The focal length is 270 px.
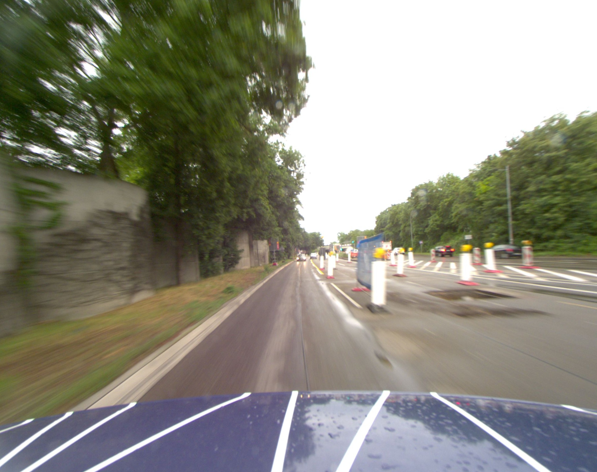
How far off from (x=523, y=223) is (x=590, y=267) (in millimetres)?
17084

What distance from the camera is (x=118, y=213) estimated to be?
356 inches

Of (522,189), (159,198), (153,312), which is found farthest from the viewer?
(522,189)

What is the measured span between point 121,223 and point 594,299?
1456cm

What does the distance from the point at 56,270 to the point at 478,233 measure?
47.3 meters

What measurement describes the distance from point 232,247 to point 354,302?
16116mm

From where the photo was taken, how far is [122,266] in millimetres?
8920

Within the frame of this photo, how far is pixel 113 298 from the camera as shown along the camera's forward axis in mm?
8499

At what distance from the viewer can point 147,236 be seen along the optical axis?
34.9 ft

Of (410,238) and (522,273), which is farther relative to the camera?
(410,238)

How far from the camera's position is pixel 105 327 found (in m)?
6.06

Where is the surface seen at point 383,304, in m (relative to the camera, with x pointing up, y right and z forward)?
(-1.77, 2.16, 6.87)

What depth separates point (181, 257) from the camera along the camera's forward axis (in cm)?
1530

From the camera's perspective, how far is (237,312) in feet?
25.4

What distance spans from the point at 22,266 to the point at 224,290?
6.20m

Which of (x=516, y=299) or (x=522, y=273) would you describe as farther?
(x=522, y=273)

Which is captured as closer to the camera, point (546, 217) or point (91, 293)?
point (91, 293)

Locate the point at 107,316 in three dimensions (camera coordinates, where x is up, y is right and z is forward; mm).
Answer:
(-2494, -5888, 8060)

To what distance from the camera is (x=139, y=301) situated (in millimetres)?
9434

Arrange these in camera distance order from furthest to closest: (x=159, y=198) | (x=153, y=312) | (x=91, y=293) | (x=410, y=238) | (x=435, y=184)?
1. (x=410, y=238)
2. (x=435, y=184)
3. (x=159, y=198)
4. (x=91, y=293)
5. (x=153, y=312)

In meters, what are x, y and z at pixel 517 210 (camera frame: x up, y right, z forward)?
(2.99, 26.39, 33.31)

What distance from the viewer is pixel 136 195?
10086 mm

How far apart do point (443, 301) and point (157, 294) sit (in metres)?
11.1
